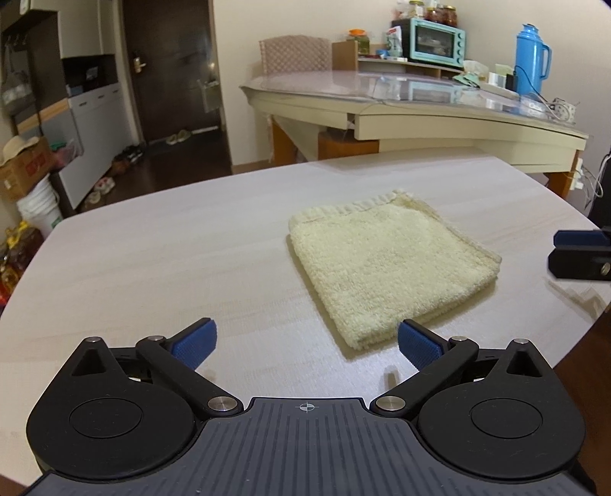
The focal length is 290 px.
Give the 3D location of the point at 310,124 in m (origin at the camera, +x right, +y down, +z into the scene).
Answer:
(0.009, -0.246, 0.512)

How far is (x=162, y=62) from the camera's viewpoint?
7.771 feet

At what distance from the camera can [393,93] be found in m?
0.438

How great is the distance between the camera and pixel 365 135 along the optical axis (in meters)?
0.412

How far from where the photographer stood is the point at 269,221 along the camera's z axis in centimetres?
29.4

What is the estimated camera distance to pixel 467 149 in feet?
1.543

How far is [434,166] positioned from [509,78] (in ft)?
2.727

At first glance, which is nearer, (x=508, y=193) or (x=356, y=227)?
(x=356, y=227)

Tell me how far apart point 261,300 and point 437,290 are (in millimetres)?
127

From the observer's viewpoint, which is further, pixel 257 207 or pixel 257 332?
pixel 257 207

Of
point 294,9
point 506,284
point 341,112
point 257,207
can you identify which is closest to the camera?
point 506,284

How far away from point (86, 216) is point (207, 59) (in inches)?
119.89

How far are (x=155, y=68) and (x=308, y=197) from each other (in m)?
3.340

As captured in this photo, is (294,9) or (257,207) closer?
(257,207)

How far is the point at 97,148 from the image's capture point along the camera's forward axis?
189.7 cm

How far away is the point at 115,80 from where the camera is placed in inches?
87.70

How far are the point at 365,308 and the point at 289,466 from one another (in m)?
0.143

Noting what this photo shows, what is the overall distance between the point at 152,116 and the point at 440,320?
357.0cm

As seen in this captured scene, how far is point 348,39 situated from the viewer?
1445 millimetres

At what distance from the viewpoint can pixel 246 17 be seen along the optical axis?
127.9 centimetres

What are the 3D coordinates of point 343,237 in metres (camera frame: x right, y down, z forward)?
(0.031, -0.012, 0.236)

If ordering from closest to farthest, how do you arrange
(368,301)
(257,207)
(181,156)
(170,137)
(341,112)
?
(368,301), (257,207), (341,112), (181,156), (170,137)

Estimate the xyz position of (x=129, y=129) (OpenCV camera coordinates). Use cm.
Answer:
(-203.7, -140.8, 261.8)
